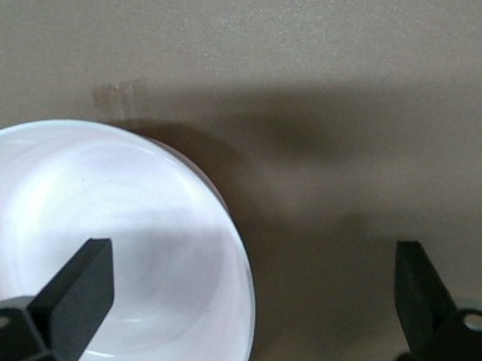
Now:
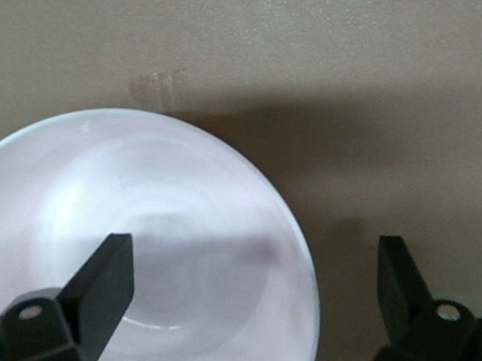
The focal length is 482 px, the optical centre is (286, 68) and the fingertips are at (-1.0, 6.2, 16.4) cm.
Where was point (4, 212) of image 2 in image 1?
out of view
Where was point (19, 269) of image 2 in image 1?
out of view
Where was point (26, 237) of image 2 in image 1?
out of view
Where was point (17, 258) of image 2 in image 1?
out of view
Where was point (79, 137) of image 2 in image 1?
[42, 142]
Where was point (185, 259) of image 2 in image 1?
[144, 255]
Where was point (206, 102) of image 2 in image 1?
[165, 110]
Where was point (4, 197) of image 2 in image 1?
out of view
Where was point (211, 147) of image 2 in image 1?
[166, 155]
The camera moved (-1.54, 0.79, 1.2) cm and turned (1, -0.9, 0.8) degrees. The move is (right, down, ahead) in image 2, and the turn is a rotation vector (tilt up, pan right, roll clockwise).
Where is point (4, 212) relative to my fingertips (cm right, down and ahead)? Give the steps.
Match in image 1: out of view, so can't triangulate
Depth by eye ≈ 16.2 cm
Right of the camera = (x - centre x) × depth / focal length = (4 - 286) × 16.2 / 482 = -9.5 cm
Down from the camera = (y - centre y) × depth / focal length = (212 - 68) × 16.2 / 482 = 4.8 cm
From the fingertips = (right, down, depth) - fingertips = (-9.5, 4.8, 16.2) - (-1.0, 6.2, 16.4) = (-8.5, -1.4, -0.2) cm
Between the fingers? no
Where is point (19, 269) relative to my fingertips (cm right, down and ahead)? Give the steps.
Match in image 1: out of view, so can't triangulate
Depth by eye ≈ 17.2 cm
Right of the camera ≈ -9.7 cm
Down from the camera ≈ 7.3 cm
From the fingertips = (right, down, depth) - fingertips = (-9.7, 7.3, 17.2) - (-1.0, 6.2, 16.4) = (-8.7, 1.1, 0.8) cm
Between the fingers? no
